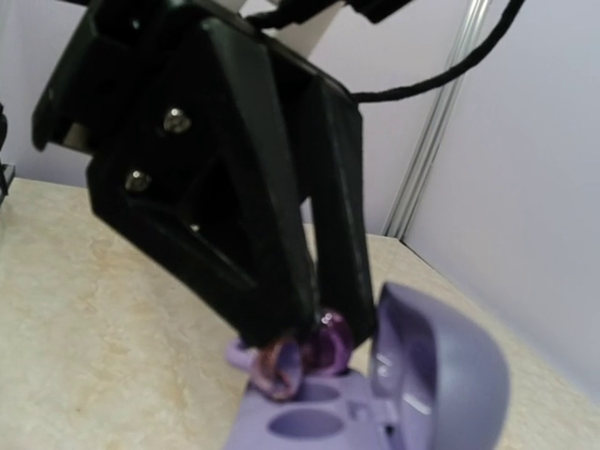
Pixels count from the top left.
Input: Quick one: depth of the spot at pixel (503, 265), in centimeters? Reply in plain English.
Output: The camera sees the spot at pixel (503, 265) at a depth of 76.1 centimeters.
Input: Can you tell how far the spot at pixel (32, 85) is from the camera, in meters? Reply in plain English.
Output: From where the picture was taken, the spot at pixel (32, 85) is about 0.653 meters away.
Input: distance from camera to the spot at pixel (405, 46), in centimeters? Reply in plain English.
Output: From the lens, the spot at pixel (405, 46) is about 85.8 centimeters away.
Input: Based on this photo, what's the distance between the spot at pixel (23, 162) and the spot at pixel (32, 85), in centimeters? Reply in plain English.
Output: Measured in 3D, the distance from the spot at pixel (23, 162) to the spot at pixel (32, 85) is 12.3 centimeters.
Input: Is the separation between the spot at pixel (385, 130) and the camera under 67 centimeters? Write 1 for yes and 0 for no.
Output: 0
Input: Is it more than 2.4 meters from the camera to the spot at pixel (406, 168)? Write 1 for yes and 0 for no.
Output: 0
